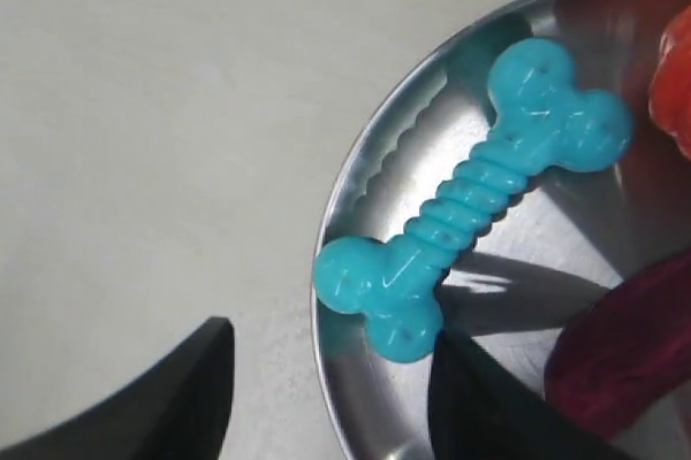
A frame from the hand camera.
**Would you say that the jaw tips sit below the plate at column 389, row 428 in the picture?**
no

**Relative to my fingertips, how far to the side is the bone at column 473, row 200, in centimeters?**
5.7 right

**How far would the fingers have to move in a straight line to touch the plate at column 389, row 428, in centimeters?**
13.1

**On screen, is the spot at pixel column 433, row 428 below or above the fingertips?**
below

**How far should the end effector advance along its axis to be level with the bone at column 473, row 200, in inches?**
4.0

